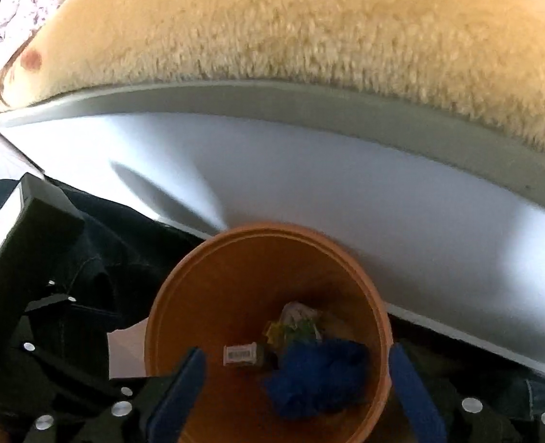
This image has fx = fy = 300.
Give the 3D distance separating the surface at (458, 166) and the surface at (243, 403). about 366 millimetres
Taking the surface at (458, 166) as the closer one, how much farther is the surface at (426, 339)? about 248 millimetres
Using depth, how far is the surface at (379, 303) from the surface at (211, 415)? about 220 millimetres
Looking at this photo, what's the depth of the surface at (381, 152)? about 140 millimetres
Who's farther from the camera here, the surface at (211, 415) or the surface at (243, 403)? the surface at (243, 403)
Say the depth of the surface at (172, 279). about 289 millimetres
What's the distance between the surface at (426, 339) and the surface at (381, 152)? about 316 millimetres
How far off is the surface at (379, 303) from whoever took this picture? about 221 millimetres
